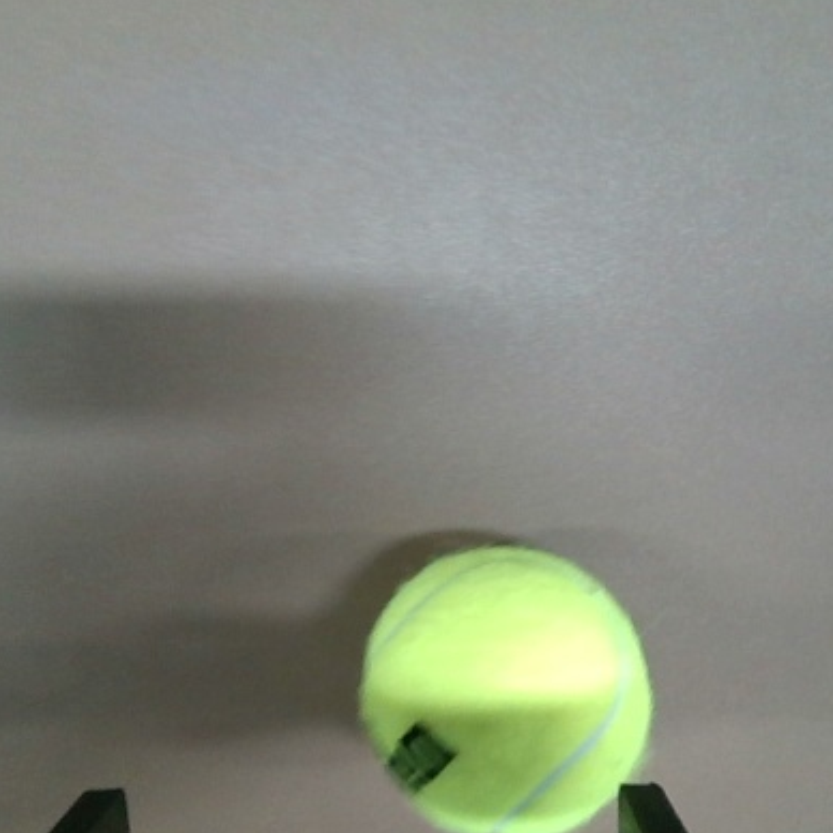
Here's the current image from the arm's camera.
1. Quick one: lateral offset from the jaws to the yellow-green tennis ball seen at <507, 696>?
2.7cm right.
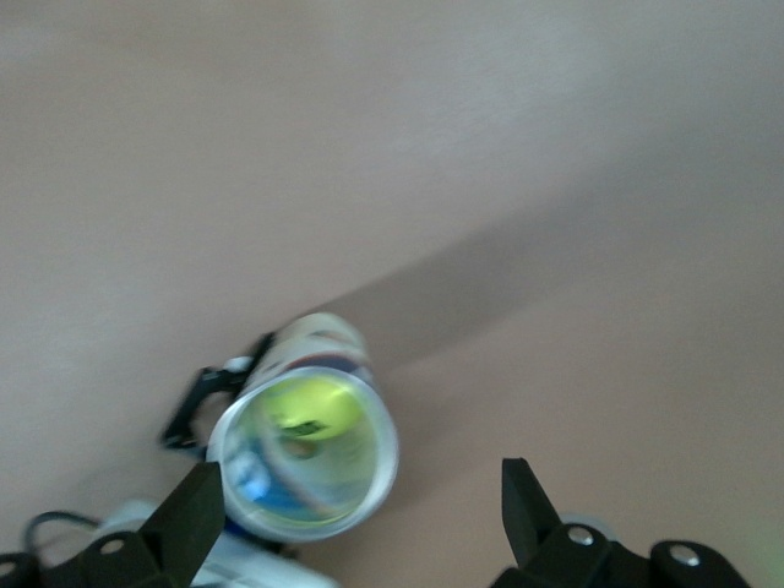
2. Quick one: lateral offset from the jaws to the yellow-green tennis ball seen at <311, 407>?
3.6cm left.
